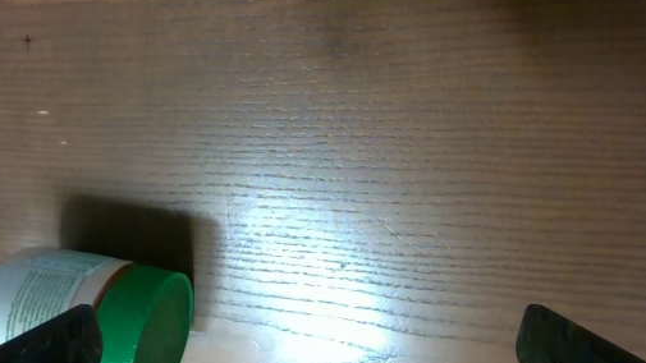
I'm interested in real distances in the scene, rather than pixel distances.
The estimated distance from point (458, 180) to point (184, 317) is 0.158 m.
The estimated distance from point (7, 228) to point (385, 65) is 0.229 m.
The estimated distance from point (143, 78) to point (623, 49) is 0.208 m.
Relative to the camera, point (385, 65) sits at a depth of 0.183 m.
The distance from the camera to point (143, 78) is 0.197 m.
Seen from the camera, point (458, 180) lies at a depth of 0.194 m.
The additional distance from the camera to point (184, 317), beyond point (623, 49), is 0.047 m.
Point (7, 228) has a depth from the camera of 0.230 m.
